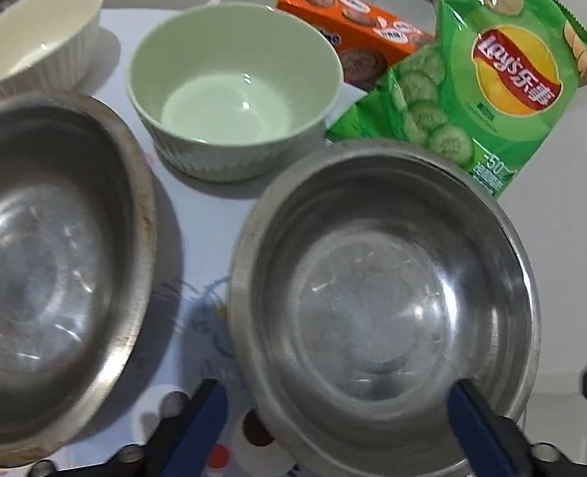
Prompt: The orange biscuit box near <352, 31> is less than 20 in from camera, true? Return a boolean.
Response: True

Prompt: What's the distance from my viewpoint to the ribbed pale-green bowl near <235, 88>? Round it.
Response: 9 in

Prompt: Is the table near <202, 212> less than 20 in away from where the picture was taken? Return a boolean.
Response: True

Prompt: Estimate the camera's range to the crinkled green crisp bag near <499, 73>. Round it.
Response: 7 in

Prompt: Give the depth of the spot at pixel <466, 221> relative to the camera. Round it.
Response: 8 in

